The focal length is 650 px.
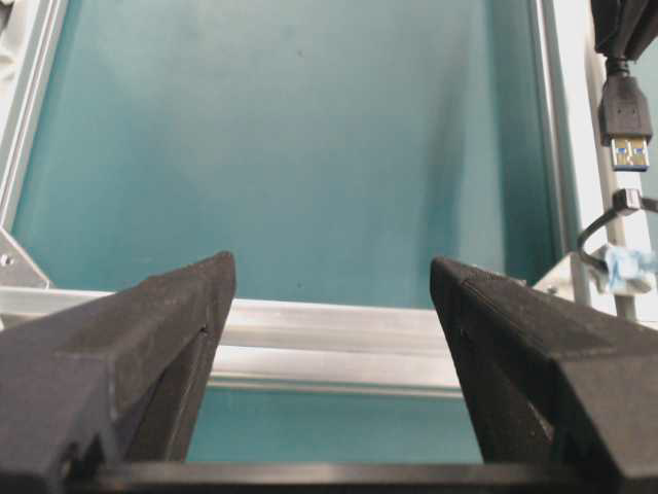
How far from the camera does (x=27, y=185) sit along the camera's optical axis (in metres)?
0.29

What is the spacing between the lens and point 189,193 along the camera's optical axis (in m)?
0.30

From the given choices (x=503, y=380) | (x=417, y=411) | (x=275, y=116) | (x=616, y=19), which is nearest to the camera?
(x=503, y=380)

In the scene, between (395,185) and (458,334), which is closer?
(458,334)

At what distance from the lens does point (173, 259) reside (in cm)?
28.5

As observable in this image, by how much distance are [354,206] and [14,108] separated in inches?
6.07

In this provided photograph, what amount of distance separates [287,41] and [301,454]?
20.1 centimetres

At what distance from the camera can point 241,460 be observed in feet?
0.84

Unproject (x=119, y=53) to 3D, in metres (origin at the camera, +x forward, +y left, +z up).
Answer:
(0.323, 0.098, 0.094)

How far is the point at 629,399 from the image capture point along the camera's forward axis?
88 millimetres

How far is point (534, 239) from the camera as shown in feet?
0.98

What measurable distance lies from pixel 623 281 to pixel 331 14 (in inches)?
7.67

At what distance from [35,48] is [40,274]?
0.11 metres

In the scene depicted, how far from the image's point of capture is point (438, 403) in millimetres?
270

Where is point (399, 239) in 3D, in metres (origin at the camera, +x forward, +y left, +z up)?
(0.296, -0.037, 0.002)

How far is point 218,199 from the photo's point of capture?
0.30 m

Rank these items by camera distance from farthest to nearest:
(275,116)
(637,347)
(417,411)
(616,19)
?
(275,116) → (417,411) → (616,19) → (637,347)

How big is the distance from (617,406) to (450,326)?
0.199 ft

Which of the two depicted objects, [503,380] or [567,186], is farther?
[567,186]

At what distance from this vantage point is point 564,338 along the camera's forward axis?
10.0cm

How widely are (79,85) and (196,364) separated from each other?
0.745 ft

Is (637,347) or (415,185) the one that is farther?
(415,185)

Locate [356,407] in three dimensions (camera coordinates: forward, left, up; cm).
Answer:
(26.7, -1.6, -6.7)
